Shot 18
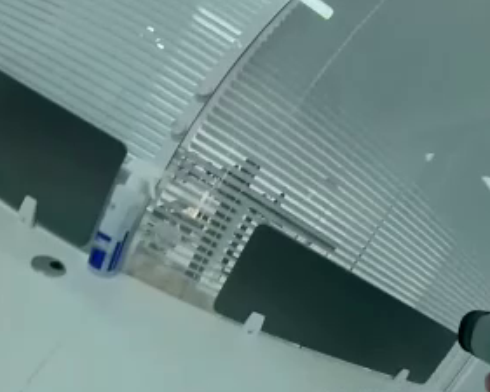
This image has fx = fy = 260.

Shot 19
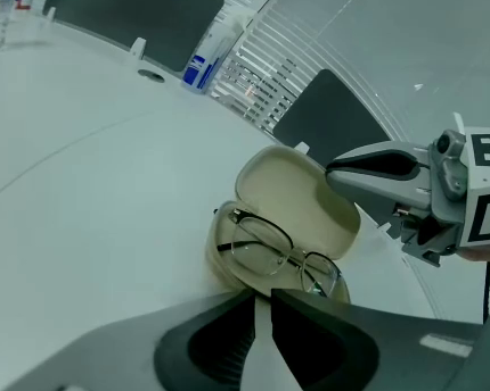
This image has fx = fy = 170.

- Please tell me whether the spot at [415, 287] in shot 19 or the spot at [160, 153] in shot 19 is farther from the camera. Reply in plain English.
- It's the spot at [415, 287] in shot 19.
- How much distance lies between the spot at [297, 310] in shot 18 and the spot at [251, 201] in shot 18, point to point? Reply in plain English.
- I'd say 29.0cm.
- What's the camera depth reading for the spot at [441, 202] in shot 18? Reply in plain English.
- Approximately 63.8cm.
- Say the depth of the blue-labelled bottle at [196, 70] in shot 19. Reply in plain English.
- It's about 38.7cm away.
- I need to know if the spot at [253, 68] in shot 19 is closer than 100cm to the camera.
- yes
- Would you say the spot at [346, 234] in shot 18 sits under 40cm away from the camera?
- no
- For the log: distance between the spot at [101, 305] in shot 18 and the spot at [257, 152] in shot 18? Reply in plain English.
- Close to 44.6cm.
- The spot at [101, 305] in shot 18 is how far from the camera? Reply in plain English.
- About 47.7cm.
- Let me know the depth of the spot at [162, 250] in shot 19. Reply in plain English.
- It's 12.1cm away.
